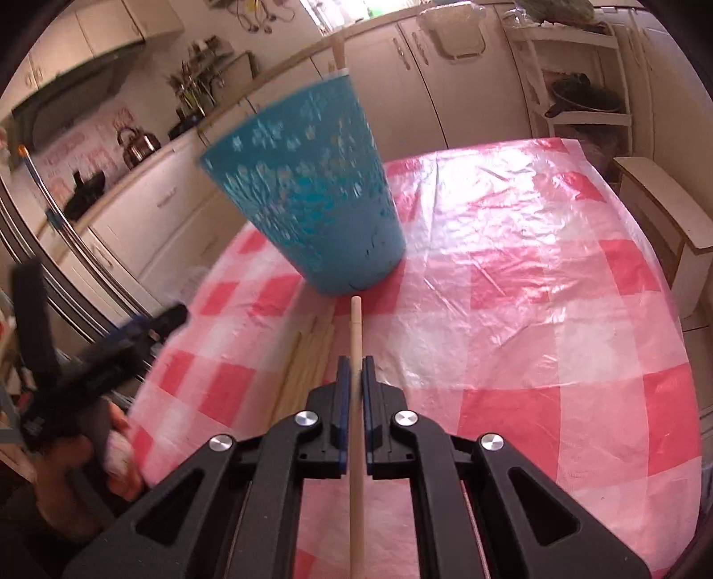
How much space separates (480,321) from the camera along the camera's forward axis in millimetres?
160

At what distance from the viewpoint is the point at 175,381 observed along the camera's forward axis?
253 millimetres

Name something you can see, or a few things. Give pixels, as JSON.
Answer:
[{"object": "chopstick", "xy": [355, 329]}]

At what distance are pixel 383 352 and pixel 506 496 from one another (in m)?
0.134

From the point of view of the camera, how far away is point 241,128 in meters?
0.119

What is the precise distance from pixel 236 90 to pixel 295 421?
1.887 metres

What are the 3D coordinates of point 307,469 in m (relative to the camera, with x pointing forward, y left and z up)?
(0.067, 0.014, -0.050)

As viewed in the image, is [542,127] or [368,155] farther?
[542,127]

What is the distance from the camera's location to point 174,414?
0.219 meters

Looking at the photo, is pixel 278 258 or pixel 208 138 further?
pixel 208 138

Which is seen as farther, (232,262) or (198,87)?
(198,87)

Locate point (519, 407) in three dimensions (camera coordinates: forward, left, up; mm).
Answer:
(114, -83, -56)

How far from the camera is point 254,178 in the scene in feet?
0.477

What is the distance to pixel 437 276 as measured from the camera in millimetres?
201

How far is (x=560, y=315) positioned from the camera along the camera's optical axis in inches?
5.22

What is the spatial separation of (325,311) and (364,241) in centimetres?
6.9

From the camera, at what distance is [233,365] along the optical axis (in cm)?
23.2

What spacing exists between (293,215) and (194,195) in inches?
51.47
